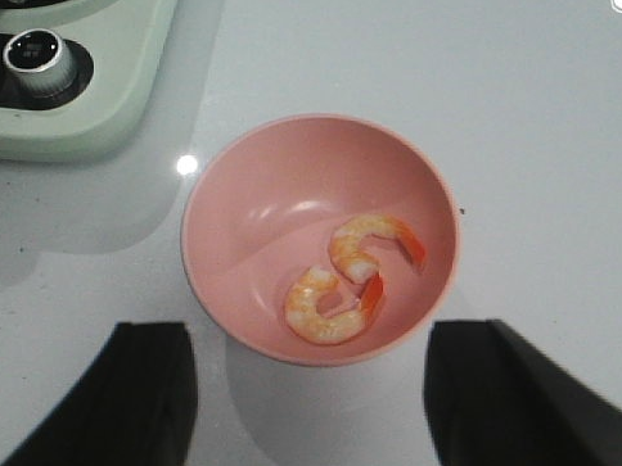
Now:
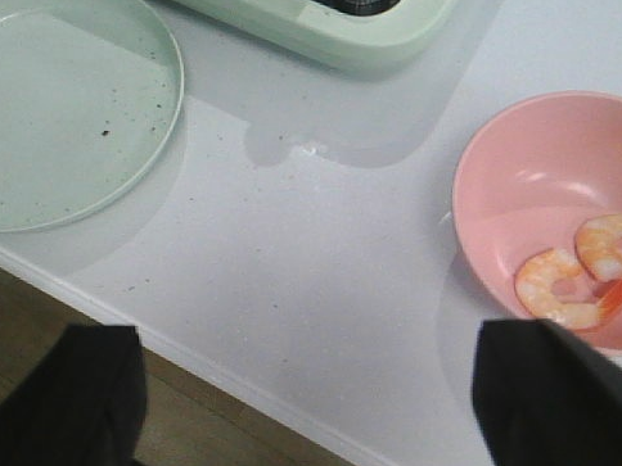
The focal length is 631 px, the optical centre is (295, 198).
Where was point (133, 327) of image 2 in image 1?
on the gripper
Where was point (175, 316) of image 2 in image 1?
out of view
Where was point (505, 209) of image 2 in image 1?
[257, 247]
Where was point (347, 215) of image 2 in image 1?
[111, 304]
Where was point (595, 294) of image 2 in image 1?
[358, 297]
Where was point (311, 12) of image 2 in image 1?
[0, 119]
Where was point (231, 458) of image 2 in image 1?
out of view
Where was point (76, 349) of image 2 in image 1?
on the gripper
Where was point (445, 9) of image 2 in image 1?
[137, 78]
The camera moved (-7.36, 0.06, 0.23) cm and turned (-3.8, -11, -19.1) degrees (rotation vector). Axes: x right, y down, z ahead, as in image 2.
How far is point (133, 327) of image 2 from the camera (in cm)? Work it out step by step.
Match in image 1: it moves with the camera, so can't triangulate
Depth ≈ 10.5 cm
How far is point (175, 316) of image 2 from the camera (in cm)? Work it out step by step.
Match in image 1: out of view, so can't triangulate
Depth ≈ 34.4 cm
